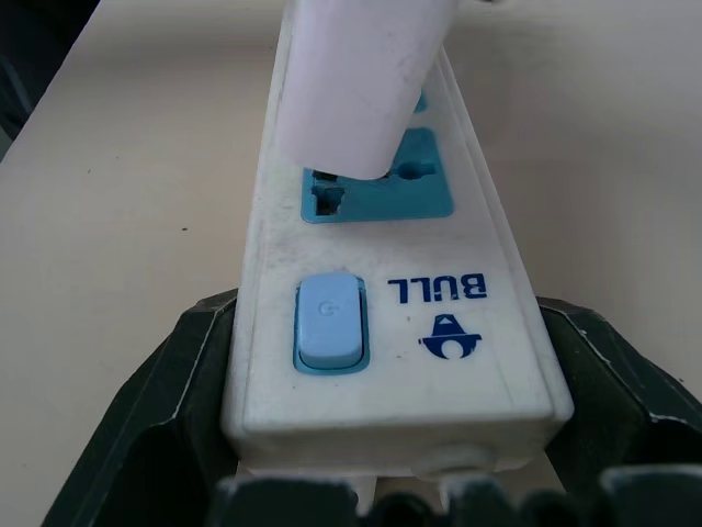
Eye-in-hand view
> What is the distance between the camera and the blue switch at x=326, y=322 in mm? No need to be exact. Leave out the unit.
72
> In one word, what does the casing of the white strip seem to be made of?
Plastic
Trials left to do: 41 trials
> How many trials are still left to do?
There are 41 trials left to do.
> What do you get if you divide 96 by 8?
Twelve
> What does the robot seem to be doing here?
Handling a power strip
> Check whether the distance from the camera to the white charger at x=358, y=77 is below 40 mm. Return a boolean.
False
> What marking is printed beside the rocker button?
There is dark blue upside-down lettering reading BULL, with a small logo next to it.
